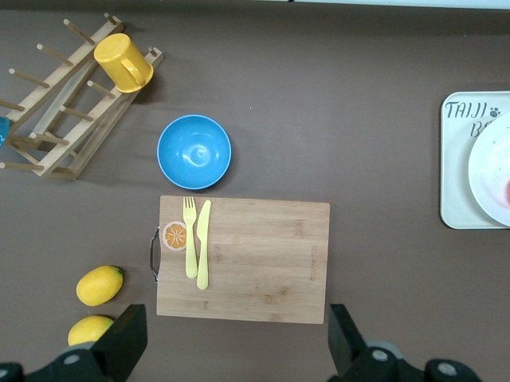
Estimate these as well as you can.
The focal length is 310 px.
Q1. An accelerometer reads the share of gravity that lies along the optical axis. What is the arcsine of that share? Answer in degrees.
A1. 88

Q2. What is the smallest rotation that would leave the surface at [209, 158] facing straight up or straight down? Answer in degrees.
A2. 9

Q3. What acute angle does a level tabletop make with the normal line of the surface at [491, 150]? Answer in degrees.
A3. 90

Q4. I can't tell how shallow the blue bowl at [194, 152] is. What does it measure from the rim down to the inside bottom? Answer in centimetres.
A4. 3.6

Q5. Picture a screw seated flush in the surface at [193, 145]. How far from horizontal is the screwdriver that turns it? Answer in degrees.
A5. 77

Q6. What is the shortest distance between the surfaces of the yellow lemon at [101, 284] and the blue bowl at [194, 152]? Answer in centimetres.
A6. 19.6

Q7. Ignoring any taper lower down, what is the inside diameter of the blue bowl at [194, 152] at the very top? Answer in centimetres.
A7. 12.1

